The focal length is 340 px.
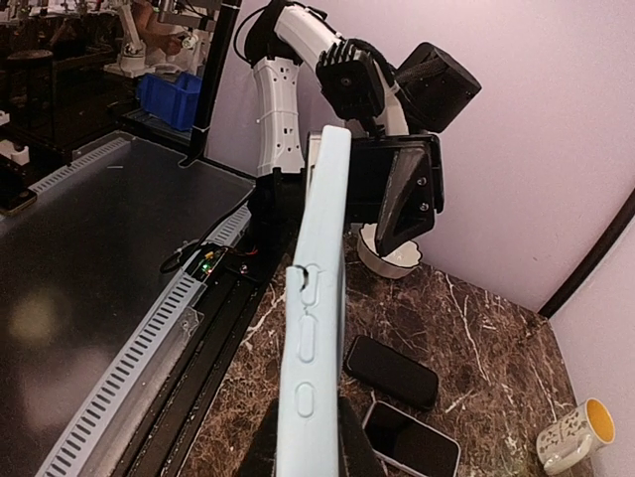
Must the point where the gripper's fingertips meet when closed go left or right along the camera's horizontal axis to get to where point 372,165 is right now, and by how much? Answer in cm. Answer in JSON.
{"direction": "right", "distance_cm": 4.7}

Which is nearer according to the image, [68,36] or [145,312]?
[145,312]

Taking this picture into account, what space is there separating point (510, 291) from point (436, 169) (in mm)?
731

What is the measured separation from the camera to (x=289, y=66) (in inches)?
19.80

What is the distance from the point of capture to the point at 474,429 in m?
0.42

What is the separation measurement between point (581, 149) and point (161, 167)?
0.93 m

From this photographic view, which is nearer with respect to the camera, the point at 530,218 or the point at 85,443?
the point at 85,443

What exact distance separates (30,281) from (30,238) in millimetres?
96

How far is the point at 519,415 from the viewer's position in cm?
46.0

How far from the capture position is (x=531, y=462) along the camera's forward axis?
1.266 ft

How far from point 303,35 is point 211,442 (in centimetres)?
51.0

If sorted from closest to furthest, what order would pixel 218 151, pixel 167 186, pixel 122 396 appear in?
1. pixel 122 396
2. pixel 167 186
3. pixel 218 151

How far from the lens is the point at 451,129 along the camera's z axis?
0.62m

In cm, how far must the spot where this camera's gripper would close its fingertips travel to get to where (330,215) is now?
5.9

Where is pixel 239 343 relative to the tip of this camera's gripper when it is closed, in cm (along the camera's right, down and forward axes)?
(-9.1, 8.6, 33.6)

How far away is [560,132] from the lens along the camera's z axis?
1.848 ft

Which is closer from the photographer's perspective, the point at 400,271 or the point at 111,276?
the point at 111,276

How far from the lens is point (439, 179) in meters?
0.24

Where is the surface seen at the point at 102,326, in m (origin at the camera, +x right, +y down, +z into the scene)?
(-0.260, 0.110, 0.368)

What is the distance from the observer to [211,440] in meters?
0.32

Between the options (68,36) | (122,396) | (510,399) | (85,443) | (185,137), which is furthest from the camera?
(68,36)

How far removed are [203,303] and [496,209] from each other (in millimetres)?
636

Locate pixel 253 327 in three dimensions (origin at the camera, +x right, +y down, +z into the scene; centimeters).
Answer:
(-7.6, 12.3, 45.9)

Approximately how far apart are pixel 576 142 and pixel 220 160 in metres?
0.82

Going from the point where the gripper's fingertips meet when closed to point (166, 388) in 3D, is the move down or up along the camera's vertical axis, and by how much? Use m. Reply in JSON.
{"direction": "down", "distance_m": 0.119}

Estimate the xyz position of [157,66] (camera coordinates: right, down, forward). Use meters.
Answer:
(-0.540, -0.618, 1.027)

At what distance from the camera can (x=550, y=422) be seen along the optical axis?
0.46 m
